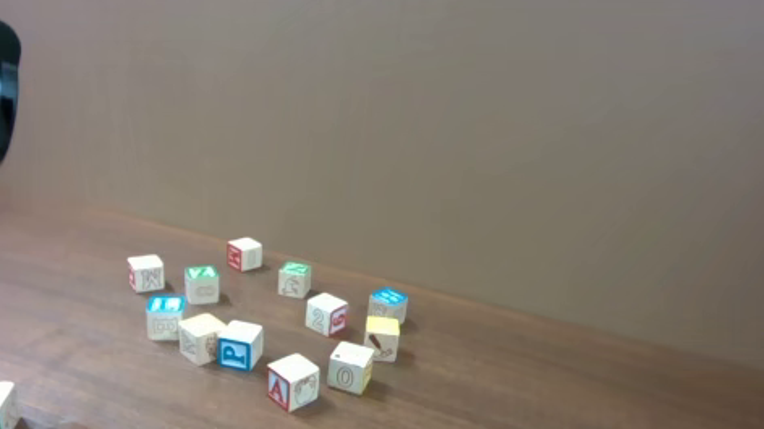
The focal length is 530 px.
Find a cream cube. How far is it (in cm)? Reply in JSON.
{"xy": [348, 378], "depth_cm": 42.8}
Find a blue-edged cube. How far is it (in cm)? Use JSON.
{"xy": [240, 339], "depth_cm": 43.5}
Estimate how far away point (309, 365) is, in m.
0.409
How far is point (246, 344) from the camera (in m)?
0.434
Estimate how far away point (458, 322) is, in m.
0.572
